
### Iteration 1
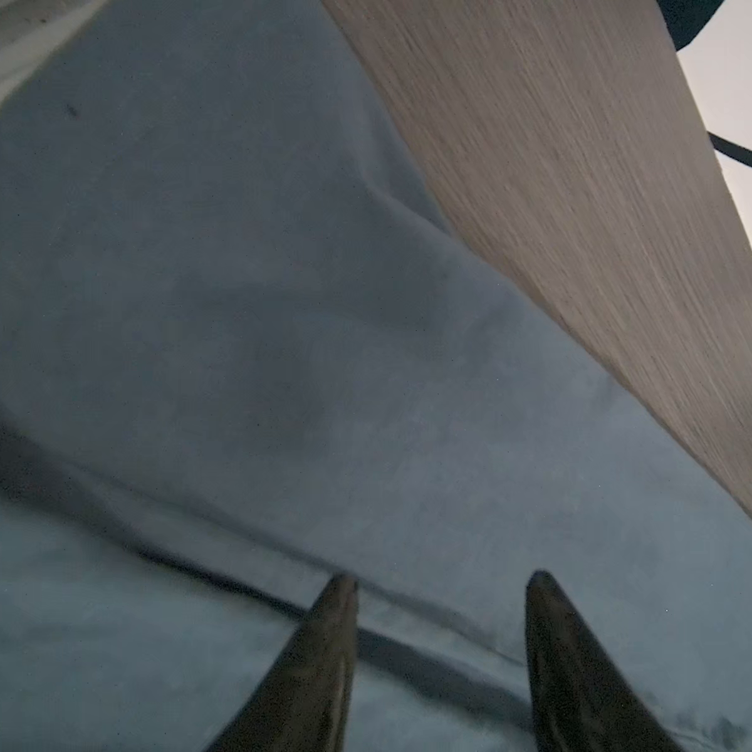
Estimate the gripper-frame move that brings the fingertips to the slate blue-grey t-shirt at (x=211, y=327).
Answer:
6 cm left, 5 cm up, 4 cm forward

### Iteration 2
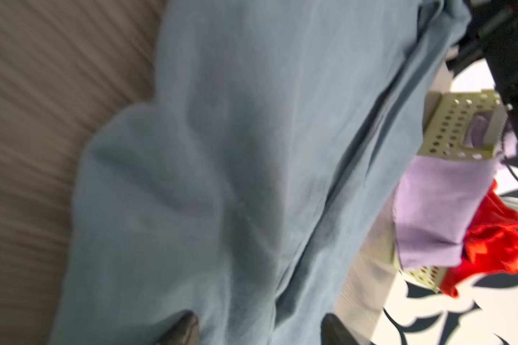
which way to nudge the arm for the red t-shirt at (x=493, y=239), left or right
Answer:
right
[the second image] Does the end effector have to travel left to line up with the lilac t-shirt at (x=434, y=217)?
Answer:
no
